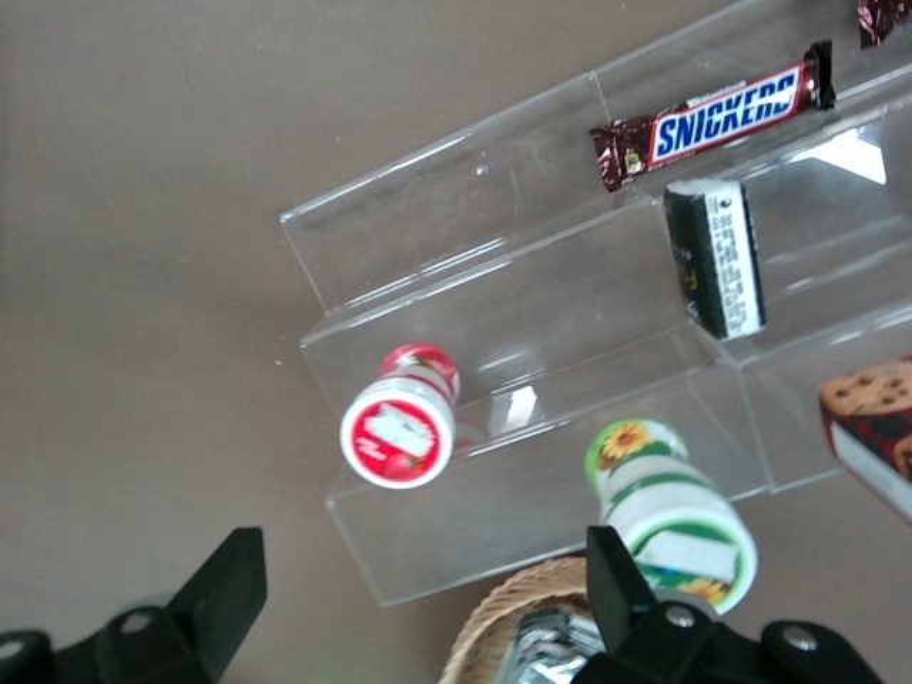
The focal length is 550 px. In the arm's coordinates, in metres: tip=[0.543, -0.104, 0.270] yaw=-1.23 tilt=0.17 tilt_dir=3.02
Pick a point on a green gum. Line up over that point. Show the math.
Green gum: at (671, 515)
Spot straight below the gripper: (478, 311)
Offset right in the image ≈ 0.083 m
Offset up in the image ≈ -0.024 m
Image right, in the arm's axes = (cos(yaw), sin(yaw)) = (cos(-1.23), sin(-1.23)) = (0.334, -0.942)
Image up, in the arm's axes = (-sin(yaw), cos(yaw)) = (0.942, 0.334)
Move = offset right * image right + offset up * image up = 0.083 * (0.334, -0.942) + (-0.024) * (0.942, 0.334) = (0.005, -0.086) m
Target = tip + move = (0.543, -0.104) + (0.005, -0.086) = (0.548, -0.190) m
Distance to move = sqrt(0.005^2 + (-0.086)^2) = 0.086 m
Lined up before moving (within 0.02 m)? 0.086 >= 0.02, so no
